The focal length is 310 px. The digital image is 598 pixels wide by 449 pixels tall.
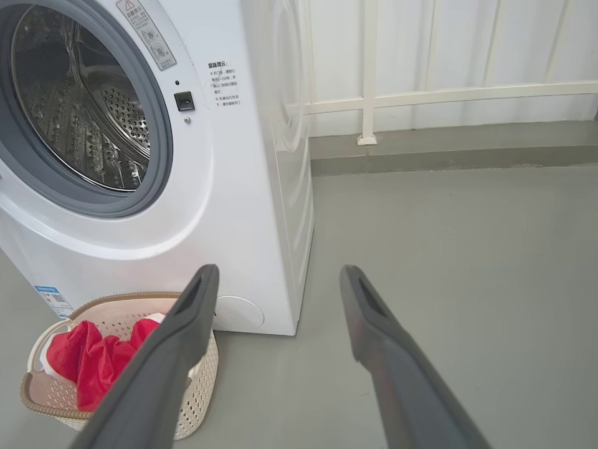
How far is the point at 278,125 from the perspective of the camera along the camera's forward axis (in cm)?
41.8

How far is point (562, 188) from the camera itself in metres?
0.880

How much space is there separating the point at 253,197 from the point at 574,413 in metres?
0.510

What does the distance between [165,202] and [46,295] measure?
419 millimetres

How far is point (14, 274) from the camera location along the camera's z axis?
0.829 m

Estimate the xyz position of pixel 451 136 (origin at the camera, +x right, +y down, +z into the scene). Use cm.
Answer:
(51.3, -29.7, 107.4)

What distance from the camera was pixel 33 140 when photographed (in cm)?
45.7

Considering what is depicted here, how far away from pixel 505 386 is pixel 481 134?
2.833 feet

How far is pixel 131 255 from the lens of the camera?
494mm

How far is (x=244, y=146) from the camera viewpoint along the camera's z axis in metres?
0.354

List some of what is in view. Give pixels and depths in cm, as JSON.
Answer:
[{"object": "pale wall", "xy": [465, 42], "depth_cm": 94.2}, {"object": "grey kerb", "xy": [463, 146], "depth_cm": 100.5}]

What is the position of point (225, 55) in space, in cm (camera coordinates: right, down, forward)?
(-7.3, -17.1, 30.3)

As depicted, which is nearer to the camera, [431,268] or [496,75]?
[431,268]

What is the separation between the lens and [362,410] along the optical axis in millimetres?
448

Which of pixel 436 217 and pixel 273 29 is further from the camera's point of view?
pixel 436 217

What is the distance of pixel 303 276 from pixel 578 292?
49.9 centimetres

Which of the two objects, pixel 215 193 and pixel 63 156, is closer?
pixel 215 193

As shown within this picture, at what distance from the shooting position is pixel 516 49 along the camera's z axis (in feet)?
3.083
